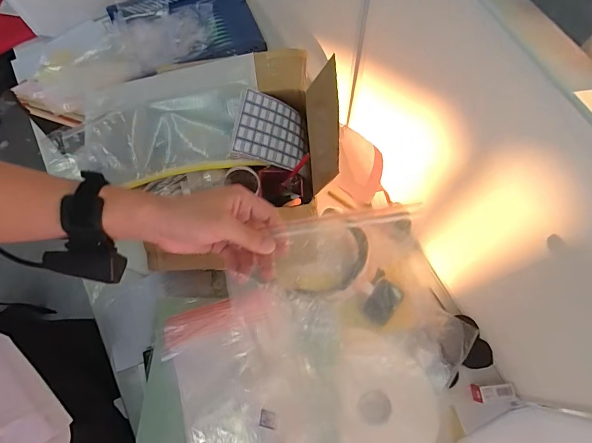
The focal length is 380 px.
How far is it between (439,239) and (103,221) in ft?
1.650

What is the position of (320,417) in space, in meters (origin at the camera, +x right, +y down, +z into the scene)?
(0.037, 0.289, 0.561)

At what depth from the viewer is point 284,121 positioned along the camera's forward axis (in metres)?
0.663

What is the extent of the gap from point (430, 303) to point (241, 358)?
339 millimetres

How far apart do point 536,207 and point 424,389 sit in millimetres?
325

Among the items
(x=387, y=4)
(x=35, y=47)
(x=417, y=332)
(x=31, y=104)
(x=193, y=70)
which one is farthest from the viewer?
(x=35, y=47)

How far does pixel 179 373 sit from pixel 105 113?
47.2 centimetres

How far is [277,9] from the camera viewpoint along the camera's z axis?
0.740 meters

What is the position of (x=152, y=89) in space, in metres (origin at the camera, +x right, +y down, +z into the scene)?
(-0.265, -0.245, 0.702)

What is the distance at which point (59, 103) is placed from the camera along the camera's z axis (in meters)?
0.795

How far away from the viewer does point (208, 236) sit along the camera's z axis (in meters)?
0.369

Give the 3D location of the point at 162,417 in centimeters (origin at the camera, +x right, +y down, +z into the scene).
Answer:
(-21.4, 31.4, 61.0)

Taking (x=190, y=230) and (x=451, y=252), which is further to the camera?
(x=451, y=252)

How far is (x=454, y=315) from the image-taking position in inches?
25.71

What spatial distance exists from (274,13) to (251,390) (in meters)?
0.692

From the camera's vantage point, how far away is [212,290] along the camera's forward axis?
69.6 cm

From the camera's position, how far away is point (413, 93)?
21.68 inches

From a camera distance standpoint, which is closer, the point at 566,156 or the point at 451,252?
the point at 566,156

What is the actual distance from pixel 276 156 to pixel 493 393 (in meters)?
0.522

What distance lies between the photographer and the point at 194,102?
67.7 cm

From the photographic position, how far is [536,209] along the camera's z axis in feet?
1.442

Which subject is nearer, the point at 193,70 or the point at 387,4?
the point at 387,4

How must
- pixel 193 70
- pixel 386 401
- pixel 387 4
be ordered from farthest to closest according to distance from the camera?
pixel 193 70, pixel 386 401, pixel 387 4
